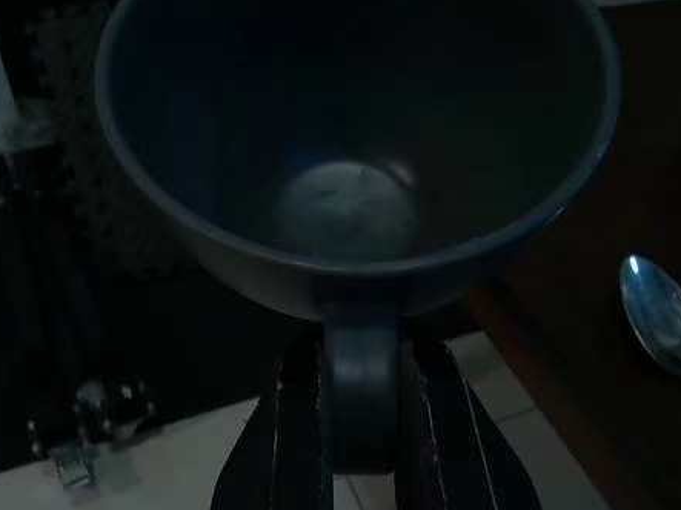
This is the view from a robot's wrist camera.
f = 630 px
what depth is the spot at (441, 277) at
Roughly is fine. Tell me briefly. -> 9 cm.
The spot at (544, 19) is how far from the camera? Roughly is fine. Tell me briefly. -> Somewhere near 12 cm.
Depth comparison between the spot at (266, 457) and the spot at (332, 158): which is farther? Tell me briefly. -> The spot at (332, 158) lies farther out.
